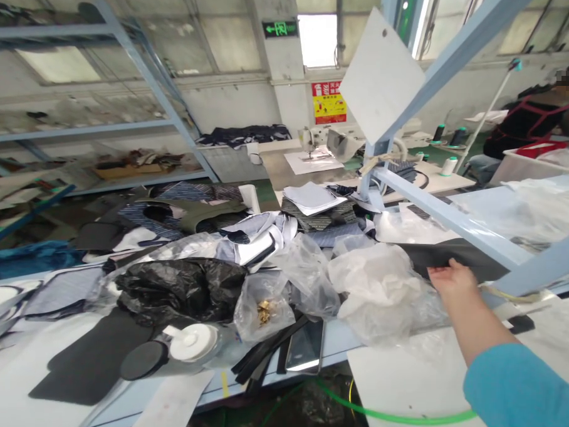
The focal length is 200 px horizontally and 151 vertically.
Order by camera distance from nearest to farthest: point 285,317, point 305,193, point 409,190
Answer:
point 285,317 < point 409,190 < point 305,193

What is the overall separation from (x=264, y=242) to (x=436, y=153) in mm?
1555

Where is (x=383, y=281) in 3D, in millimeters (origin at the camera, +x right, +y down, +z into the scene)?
(227, 208, 424)

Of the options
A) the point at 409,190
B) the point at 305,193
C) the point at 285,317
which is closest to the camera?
the point at 285,317

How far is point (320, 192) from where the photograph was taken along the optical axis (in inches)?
25.60

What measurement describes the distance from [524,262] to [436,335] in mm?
288

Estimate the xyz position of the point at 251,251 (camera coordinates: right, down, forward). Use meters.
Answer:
(-0.088, 0.142, 0.583)

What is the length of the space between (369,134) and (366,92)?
0.140 m

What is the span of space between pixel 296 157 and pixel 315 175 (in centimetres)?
23.1

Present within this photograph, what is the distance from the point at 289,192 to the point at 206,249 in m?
0.368

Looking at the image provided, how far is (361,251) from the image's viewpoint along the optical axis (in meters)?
0.477

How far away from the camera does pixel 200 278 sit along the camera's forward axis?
51.3 cm

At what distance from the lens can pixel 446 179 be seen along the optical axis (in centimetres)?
99.5

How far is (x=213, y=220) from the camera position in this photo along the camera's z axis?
43.24 inches

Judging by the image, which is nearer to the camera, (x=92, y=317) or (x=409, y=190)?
(x=409, y=190)

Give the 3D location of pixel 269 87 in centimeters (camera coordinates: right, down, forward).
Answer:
(-17.4, -222.6, 276.8)

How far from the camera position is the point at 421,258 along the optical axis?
40.7 cm

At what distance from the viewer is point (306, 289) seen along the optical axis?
443 millimetres

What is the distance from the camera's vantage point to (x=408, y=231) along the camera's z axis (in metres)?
0.646

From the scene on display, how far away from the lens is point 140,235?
3.428 ft

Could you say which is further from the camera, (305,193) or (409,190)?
(305,193)

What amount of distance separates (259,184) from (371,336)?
3157 millimetres

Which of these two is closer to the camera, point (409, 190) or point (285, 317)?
point (285, 317)
